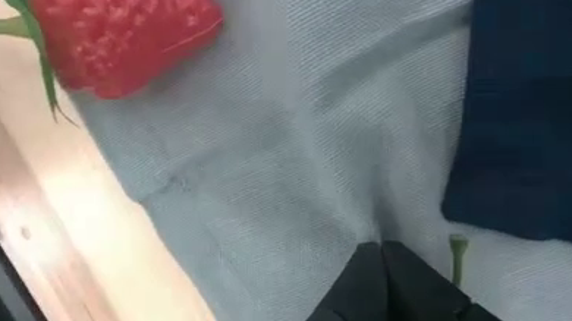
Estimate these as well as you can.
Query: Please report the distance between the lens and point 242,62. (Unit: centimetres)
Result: 10 centimetres
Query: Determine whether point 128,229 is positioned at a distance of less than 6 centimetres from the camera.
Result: No
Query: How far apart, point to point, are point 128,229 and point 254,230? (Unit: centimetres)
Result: 3 centimetres
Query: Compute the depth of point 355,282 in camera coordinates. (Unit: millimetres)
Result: 82 millimetres
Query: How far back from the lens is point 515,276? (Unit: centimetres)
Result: 10 centimetres
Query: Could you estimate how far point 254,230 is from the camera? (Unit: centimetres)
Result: 11 centimetres
